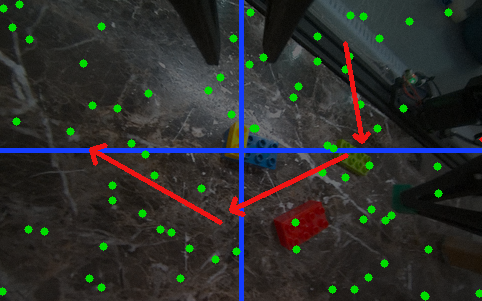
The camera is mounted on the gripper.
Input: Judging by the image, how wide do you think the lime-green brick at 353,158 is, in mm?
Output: 35 mm
